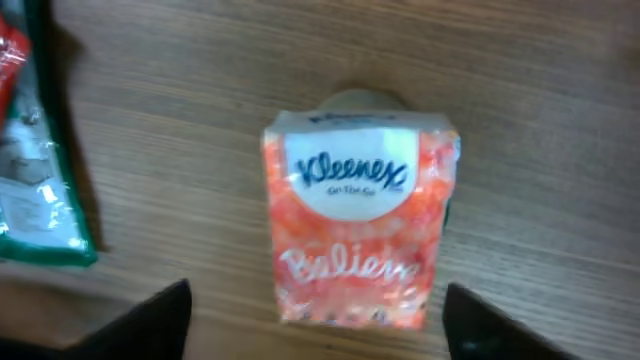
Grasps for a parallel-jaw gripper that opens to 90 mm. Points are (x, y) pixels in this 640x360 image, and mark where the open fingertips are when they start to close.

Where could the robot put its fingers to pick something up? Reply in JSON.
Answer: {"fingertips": [[261, 189], [458, 204]]}

